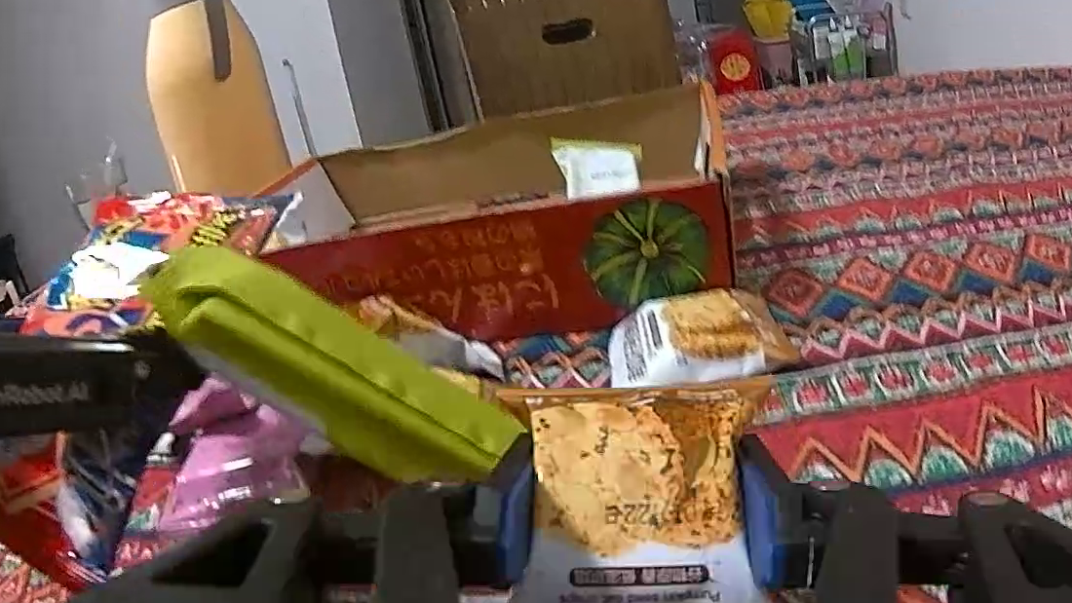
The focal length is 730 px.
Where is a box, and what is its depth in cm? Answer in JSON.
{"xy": [491, 270], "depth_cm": 33.9}
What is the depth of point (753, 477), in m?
0.11
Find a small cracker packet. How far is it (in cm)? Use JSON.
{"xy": [637, 455], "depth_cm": 12.6}
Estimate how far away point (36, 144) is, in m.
2.79
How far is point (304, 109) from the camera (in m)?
2.77
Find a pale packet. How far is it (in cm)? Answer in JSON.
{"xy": [598, 168], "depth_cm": 42.8}
